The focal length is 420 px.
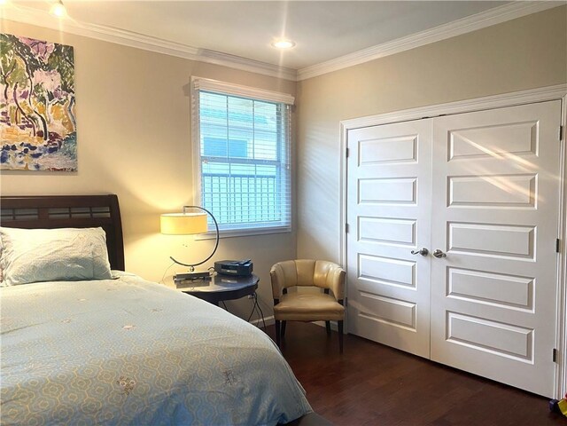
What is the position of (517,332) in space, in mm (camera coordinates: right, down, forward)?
(1610, 819, 2861)

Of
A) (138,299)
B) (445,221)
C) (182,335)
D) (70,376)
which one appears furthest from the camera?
(445,221)

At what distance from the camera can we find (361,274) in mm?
3891

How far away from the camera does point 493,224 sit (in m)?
2.96

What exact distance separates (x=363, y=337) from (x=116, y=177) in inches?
102

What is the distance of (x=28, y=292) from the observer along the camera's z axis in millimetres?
2180

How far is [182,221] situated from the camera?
3223mm

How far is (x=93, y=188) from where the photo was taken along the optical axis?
3.15m

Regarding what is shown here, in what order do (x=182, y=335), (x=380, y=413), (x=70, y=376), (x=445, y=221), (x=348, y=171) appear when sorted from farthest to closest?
(x=348, y=171) > (x=445, y=221) > (x=380, y=413) > (x=182, y=335) > (x=70, y=376)

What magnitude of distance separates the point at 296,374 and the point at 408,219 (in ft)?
5.03

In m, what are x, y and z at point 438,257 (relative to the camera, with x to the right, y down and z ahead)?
(1.23, 0.35, 3.29)

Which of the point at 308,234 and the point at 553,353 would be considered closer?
the point at 553,353

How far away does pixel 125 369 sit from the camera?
4.33ft

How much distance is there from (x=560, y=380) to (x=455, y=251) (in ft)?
3.40

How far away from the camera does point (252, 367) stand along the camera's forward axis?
1.54 metres

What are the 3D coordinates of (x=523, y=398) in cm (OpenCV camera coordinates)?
(160, 123, 277)

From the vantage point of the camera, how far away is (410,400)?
9.04ft

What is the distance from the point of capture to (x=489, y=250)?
117 inches

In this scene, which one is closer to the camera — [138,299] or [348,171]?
[138,299]

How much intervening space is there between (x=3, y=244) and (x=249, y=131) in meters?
2.28

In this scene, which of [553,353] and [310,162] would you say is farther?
[310,162]

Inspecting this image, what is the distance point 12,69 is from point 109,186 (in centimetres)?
99

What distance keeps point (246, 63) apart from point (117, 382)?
3315 millimetres
